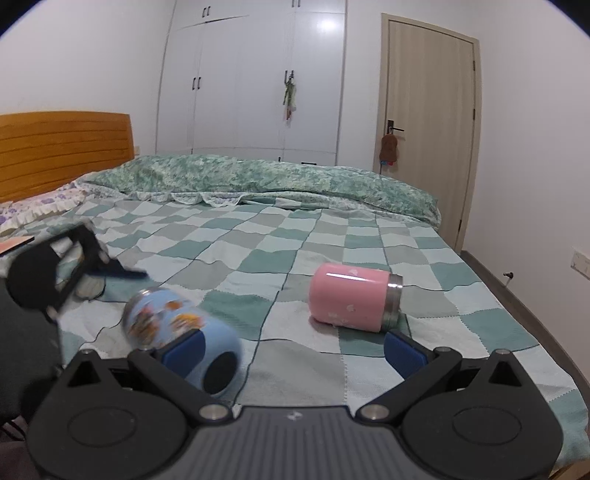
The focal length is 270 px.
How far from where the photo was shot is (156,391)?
0.066 m

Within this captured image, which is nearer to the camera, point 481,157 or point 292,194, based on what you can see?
point 292,194

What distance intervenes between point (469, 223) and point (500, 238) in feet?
1.689

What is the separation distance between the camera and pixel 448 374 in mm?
72

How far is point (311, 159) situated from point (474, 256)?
160.6 cm

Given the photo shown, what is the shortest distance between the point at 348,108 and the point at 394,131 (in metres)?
0.414

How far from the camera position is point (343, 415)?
5.5cm

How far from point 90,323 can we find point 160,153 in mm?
2541

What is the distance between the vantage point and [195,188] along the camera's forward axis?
1139 millimetres

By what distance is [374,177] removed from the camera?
116.4 centimetres

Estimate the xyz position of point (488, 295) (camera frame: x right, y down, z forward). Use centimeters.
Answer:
(35.2, 5.3, 41.0)

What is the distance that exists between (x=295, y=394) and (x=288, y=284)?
0.802 ft

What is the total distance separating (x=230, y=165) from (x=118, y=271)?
114.1cm

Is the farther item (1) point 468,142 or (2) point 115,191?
(1) point 468,142

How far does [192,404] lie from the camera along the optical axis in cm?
5.9

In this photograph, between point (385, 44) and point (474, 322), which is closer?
point (474, 322)

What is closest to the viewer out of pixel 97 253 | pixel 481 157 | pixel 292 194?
pixel 97 253

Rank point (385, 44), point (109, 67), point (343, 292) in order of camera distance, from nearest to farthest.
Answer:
point (343, 292), point (109, 67), point (385, 44)

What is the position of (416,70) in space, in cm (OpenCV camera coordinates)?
(100.7, -164.0, 169.3)

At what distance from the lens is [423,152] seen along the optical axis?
196.1cm

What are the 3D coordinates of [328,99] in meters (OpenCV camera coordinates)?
(0.262, -1.357, 1.923)

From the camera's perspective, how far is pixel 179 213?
0.889 metres

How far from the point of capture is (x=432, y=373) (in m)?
0.071
